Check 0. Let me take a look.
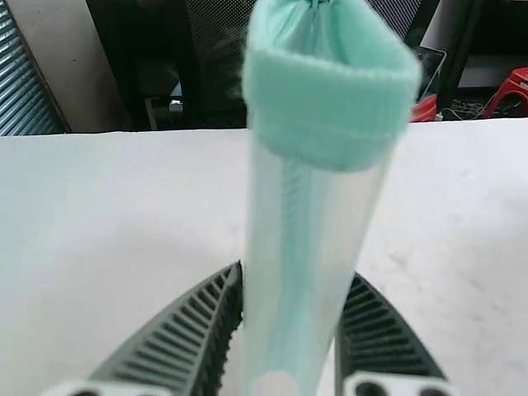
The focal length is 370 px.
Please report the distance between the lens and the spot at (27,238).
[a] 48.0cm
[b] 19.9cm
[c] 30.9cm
c
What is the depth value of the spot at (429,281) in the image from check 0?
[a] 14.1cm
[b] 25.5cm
b
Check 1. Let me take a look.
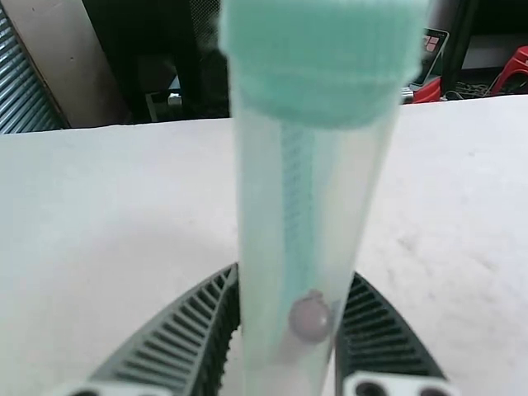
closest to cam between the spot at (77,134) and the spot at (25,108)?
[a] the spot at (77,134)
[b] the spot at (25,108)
a
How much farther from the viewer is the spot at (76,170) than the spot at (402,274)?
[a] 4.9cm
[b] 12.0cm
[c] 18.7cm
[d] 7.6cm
b
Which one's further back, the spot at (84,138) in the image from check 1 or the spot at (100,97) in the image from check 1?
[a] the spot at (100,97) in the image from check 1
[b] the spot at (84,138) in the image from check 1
a
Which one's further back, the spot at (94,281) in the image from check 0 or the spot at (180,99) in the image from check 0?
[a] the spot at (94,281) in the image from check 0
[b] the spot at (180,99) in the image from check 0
b
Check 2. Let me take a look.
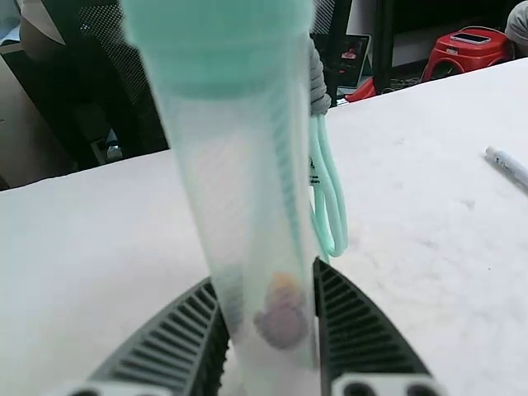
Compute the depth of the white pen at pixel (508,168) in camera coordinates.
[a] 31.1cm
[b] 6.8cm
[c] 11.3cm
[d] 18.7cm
a
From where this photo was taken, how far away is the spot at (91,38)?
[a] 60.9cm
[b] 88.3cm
a
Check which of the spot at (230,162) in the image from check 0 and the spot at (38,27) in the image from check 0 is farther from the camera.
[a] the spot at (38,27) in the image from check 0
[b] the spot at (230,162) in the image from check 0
a
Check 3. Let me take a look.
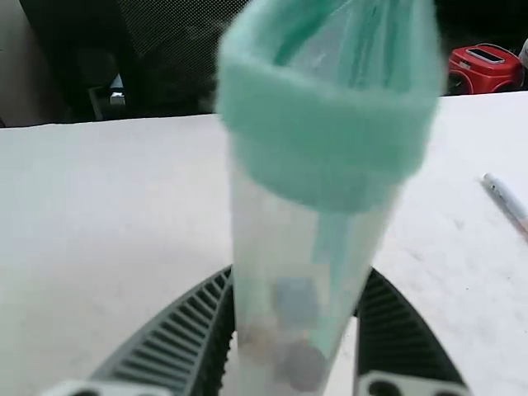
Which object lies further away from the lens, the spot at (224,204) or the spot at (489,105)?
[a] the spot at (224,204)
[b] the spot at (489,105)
b
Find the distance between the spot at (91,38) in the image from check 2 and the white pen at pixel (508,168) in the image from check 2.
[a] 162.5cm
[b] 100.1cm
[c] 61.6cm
c
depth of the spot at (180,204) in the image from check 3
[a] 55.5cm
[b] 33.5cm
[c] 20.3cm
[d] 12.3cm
b
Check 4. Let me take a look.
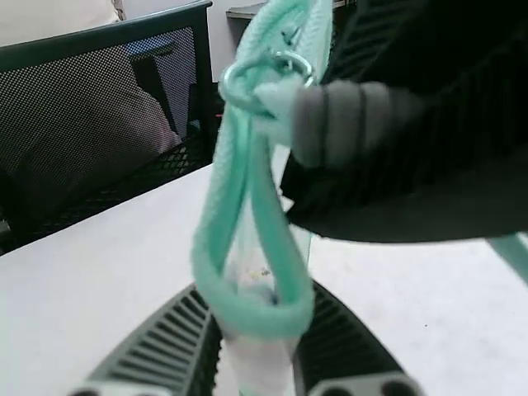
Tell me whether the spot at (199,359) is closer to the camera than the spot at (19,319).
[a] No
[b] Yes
b
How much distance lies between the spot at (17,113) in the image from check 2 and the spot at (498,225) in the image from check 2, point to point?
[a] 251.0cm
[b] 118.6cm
b
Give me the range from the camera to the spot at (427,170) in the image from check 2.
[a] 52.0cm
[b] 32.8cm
b
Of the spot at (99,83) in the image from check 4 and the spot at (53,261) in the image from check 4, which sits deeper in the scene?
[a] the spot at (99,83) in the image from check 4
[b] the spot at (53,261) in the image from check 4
a
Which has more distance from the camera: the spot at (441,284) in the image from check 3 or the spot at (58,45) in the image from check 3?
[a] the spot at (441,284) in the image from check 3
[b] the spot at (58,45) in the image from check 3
b
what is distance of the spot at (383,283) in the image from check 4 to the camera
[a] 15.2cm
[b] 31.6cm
b
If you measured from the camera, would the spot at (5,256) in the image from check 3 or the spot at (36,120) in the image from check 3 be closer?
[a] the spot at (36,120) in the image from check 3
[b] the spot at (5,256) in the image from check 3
b
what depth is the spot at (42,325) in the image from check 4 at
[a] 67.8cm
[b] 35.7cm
b
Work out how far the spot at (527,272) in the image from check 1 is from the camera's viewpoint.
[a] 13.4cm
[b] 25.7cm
b
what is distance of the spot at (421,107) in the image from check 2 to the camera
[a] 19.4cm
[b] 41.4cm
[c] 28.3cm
b
